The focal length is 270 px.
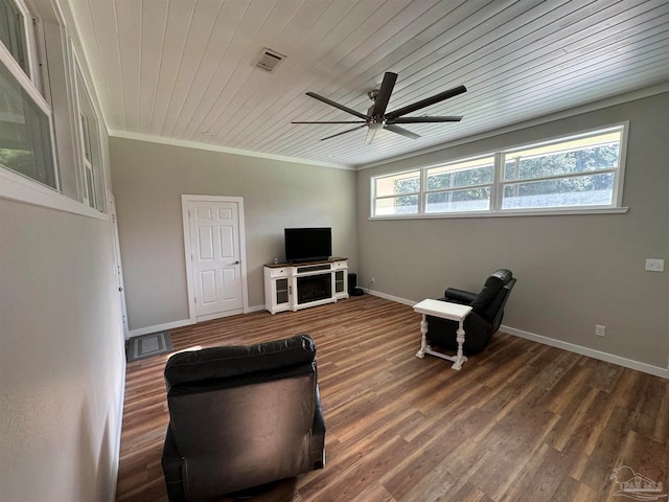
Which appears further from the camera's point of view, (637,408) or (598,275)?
(598,275)

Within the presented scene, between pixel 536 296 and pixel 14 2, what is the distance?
4948mm

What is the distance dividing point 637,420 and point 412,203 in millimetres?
3845

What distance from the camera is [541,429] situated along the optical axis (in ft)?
6.91

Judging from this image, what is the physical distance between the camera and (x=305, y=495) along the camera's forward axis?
1623mm

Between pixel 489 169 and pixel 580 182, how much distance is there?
1075 millimetres

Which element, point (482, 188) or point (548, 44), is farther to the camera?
point (482, 188)

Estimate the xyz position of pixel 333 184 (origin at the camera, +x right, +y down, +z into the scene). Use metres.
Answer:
(-0.01, -1.43, 5.89)

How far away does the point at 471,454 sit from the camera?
1.90 m

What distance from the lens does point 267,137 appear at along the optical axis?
13.1 feet

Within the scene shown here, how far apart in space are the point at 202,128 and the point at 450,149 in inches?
145

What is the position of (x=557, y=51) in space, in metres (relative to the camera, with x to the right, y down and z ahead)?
(1.69, -1.51, 2.07)

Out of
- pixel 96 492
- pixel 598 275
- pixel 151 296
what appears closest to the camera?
pixel 96 492

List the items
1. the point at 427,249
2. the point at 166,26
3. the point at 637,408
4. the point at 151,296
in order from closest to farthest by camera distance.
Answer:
1. the point at 166,26
2. the point at 637,408
3. the point at 151,296
4. the point at 427,249

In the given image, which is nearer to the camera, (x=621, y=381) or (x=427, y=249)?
(x=621, y=381)

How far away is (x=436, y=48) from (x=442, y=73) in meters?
0.39

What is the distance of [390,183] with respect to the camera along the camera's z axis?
18.3ft

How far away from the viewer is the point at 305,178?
548cm

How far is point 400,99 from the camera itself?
287 centimetres

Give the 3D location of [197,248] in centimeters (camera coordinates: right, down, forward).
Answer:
(-219, -4, 437)

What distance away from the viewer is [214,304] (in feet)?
15.1

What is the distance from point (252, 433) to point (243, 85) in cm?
272

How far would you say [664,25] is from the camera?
1.82 metres
